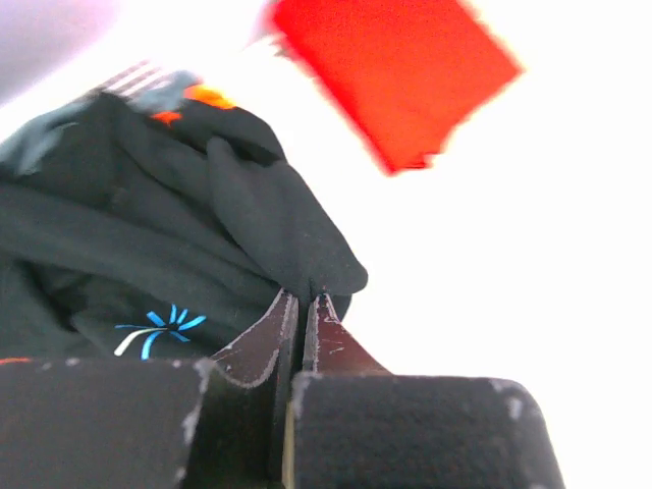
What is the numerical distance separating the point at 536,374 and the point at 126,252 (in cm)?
50.8

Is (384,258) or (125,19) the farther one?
(384,258)

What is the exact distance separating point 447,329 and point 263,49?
39.7cm

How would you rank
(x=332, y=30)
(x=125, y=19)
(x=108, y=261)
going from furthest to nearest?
1. (x=332, y=30)
2. (x=125, y=19)
3. (x=108, y=261)

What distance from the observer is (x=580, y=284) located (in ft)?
1.748

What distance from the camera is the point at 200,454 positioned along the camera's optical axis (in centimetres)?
3.6

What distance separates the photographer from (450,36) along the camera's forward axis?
1.560ft

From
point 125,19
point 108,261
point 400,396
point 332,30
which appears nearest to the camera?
point 400,396

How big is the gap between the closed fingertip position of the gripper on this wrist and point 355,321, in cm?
32.7

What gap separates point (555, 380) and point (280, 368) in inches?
22.33

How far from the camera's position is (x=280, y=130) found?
0.453 metres

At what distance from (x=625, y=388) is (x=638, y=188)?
0.279 metres

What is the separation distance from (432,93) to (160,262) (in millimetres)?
366

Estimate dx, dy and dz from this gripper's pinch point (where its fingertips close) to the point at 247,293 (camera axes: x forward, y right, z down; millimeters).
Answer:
(123, -47, 14)

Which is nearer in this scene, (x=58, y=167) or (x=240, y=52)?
(x=58, y=167)

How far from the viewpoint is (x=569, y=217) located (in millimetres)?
531

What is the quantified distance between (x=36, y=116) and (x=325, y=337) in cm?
33.7

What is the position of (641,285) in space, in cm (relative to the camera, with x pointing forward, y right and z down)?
(55.4, 44.5, 5.4)

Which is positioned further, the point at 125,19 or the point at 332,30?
the point at 332,30

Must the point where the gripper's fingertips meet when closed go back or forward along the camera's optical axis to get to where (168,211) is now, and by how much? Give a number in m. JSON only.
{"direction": "forward", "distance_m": 0.134}

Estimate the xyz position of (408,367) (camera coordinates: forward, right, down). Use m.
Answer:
(0.480, 0.101, 0.145)

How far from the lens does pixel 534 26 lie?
52.5 centimetres

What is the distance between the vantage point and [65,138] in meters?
0.283

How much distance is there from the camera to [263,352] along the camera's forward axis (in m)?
0.084

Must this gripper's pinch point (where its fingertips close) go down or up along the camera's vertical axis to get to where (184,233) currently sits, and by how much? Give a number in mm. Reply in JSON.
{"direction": "up", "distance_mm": 27}

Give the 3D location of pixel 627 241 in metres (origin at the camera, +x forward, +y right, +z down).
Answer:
(0.550, 0.422, -0.007)

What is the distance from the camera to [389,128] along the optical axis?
0.457 metres
